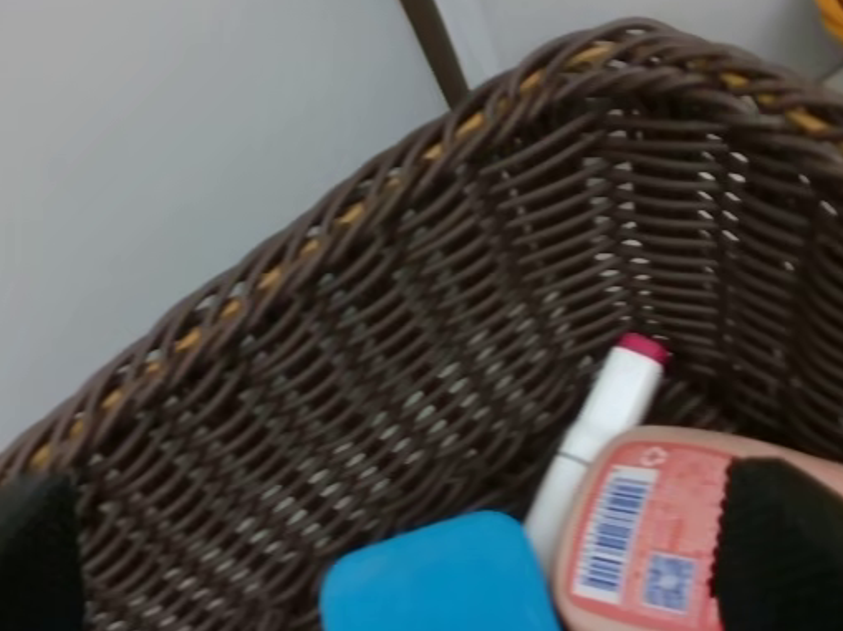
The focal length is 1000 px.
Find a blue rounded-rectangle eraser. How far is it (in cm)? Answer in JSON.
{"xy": [451, 582], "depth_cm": 22.6}
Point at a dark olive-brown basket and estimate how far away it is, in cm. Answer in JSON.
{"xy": [373, 380], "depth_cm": 25.2}
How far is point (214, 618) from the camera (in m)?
0.264
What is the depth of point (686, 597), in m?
0.202
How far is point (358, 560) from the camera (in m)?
0.239
